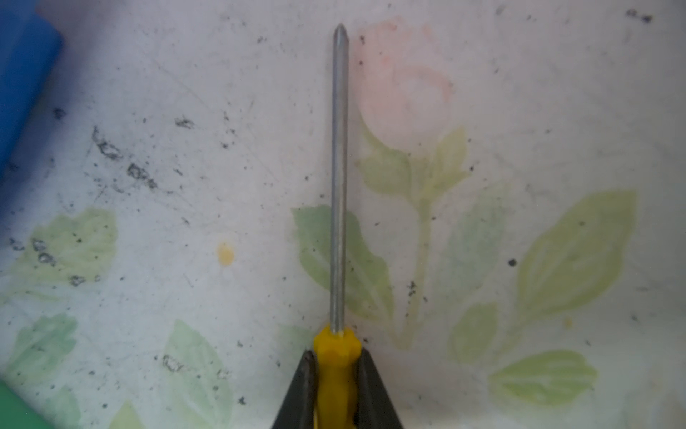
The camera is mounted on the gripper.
What is the distance between the camera and the surface at <353, 405>?
Options: 4 cm | 7 cm | 2 cm
Answer: 7 cm
Guess how far the surface at <389, 144> is from the lens.
Options: 4 cm | 18 cm | 37 cm | 9 cm
Answer: 9 cm
What's the z-distance of the surface at <331, 80> from the camera?
Options: 2 cm | 9 cm | 16 cm | 5 cm
Answer: 9 cm
What's the distance to the surface at <343, 35> from the camera position?
Options: 15 cm | 4 cm | 27 cm | 8 cm
Answer: 8 cm
what's the real distance the surface at <113, 140> to the surface at <389, 144>
Options: 22 cm | 10 cm | 5 cm | 2 cm
Answer: 10 cm
Does the surface at <532, 147> fall at a range of less than 6 cm from the camera?
Options: Yes | No
Answer: No
Is the camera more than 6 cm away from the surface at <113, 140>?
Options: Yes | No
Answer: Yes
What's the as-the-crow-flies distance from the surface at <532, 147> to the surface at <353, 405>?
Options: 10 cm | 17 cm | 28 cm | 6 cm
Answer: 10 cm
